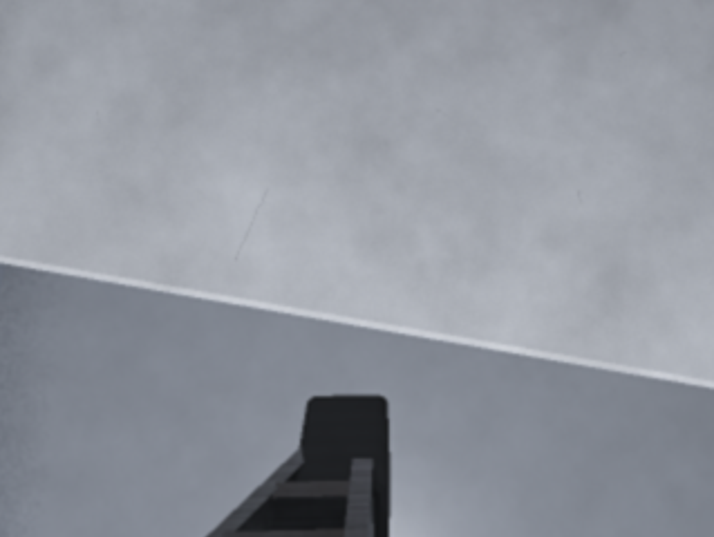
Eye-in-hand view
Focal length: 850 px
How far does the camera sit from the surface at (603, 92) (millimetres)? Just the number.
416
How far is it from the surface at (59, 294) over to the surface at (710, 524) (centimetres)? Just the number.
82.7
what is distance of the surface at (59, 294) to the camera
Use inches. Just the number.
43.1
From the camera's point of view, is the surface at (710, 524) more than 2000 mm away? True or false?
false
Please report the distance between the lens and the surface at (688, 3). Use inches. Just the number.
16.5
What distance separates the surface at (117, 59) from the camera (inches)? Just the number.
17.2
